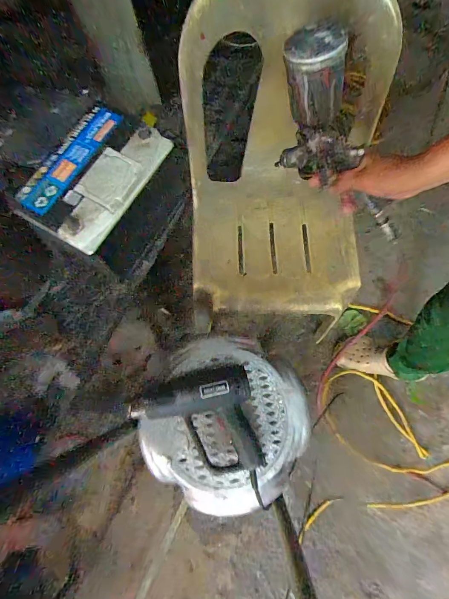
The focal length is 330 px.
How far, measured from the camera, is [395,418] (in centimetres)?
102.3

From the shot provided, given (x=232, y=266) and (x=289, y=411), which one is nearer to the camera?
(x=289, y=411)

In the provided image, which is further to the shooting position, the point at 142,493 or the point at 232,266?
the point at 142,493

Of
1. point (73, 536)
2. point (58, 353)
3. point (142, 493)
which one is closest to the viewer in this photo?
point (58, 353)

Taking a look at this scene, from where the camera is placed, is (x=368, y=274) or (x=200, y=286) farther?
(x=368, y=274)

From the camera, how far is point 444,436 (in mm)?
1014

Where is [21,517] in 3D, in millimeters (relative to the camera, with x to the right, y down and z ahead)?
(-557, 598, 892)

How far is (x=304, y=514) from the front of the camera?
979 millimetres

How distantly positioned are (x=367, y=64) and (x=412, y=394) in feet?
3.10

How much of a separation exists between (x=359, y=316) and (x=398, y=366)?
0.841ft

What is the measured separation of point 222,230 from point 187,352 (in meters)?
0.31

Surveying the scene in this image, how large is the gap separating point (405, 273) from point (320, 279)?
61.8cm

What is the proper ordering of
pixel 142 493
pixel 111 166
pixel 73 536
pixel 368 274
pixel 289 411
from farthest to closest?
pixel 368 274, pixel 142 493, pixel 73 536, pixel 289 411, pixel 111 166

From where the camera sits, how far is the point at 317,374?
3.470 feet

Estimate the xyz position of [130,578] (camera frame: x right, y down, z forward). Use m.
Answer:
(-0.257, 0.767, 0.895)

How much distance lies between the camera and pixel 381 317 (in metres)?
1.11

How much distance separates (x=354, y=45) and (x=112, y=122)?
0.45 m

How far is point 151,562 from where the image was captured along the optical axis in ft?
3.04

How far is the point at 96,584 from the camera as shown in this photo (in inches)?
34.22

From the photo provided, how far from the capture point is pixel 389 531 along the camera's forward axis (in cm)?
96.7

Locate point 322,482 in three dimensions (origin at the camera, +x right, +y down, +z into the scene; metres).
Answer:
(0.303, 0.564, 1.006)

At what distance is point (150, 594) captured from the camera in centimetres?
89.7

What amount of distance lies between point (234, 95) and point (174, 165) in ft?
0.63
